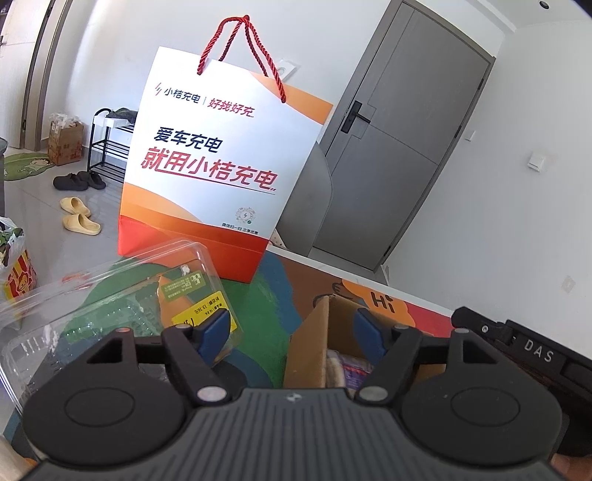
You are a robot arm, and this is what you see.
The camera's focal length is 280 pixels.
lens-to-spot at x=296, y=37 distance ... 137 centimeters
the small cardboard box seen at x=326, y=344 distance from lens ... 21 centimeters
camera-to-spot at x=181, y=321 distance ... 21 centimeters
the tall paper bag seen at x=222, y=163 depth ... 28 centimeters
